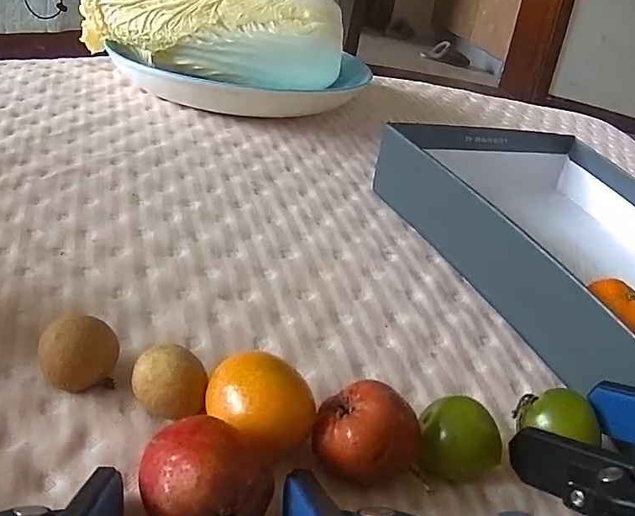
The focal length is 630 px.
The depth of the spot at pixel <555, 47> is 101.1 inches.
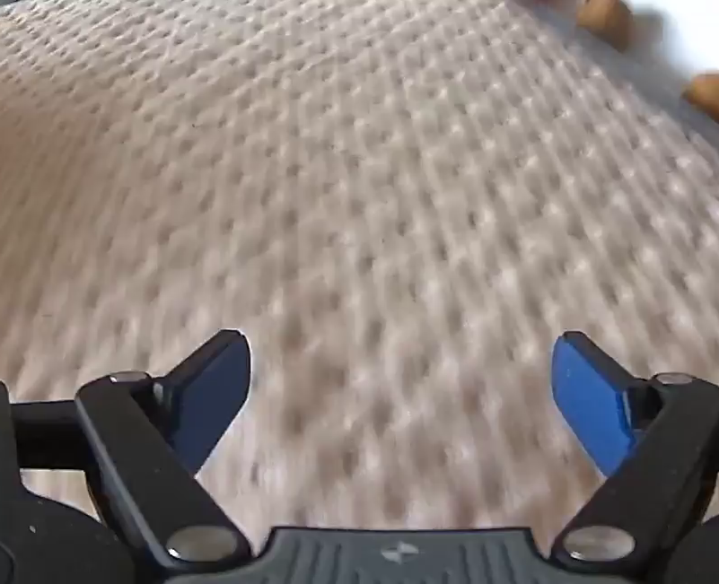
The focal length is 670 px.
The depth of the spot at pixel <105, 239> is 9.7 inches.
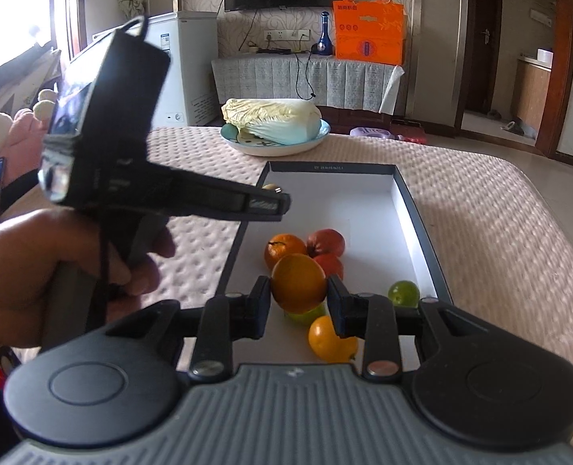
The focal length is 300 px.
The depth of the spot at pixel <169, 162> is 19.5 inches.
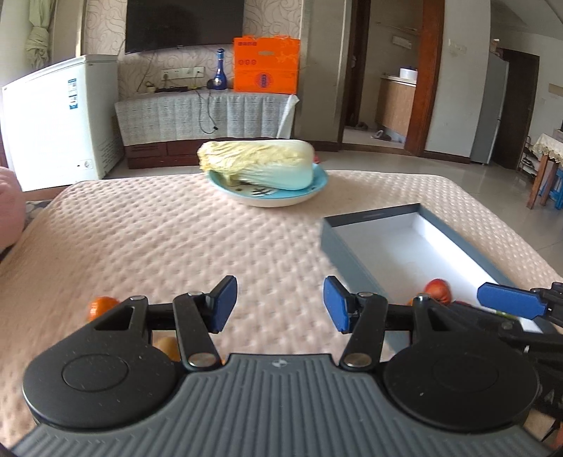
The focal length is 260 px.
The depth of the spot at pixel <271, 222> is 14.7 inches.
